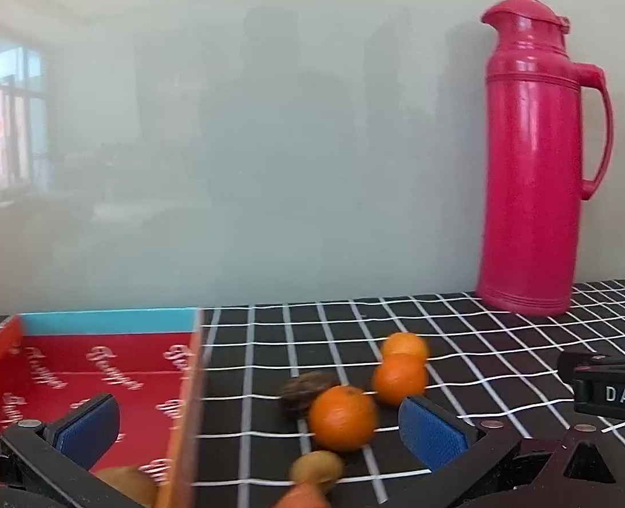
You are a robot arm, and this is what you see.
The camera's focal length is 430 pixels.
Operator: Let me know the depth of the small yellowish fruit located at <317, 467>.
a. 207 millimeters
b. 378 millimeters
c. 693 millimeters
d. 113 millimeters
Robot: a
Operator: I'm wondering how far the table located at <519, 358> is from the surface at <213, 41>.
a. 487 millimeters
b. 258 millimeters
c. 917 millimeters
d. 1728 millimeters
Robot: a
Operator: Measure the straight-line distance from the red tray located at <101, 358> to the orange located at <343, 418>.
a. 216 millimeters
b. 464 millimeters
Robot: a
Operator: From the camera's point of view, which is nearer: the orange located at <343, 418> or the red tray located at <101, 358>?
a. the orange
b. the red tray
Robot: a
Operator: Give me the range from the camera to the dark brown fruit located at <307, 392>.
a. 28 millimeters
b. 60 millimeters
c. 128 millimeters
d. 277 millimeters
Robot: d
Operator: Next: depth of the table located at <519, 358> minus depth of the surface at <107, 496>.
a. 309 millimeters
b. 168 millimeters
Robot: a
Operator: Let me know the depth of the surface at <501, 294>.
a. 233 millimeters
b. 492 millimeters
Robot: b
